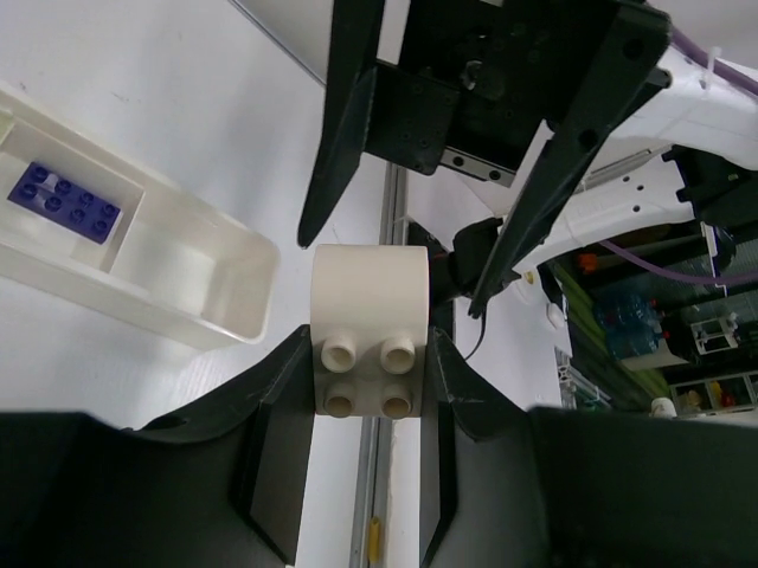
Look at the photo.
Question: The purple-blue lego: how wide? (Unit: centimeters) Use a full sentence.
Answer: To grasp the purple-blue lego, the gripper must open about 3.0 centimetres.

Question: What distance is the purple-blue lego from the camera at? (Unit: centimeters) Use a full sentence.
Answer: The camera depth at the purple-blue lego is 32.4 centimetres.

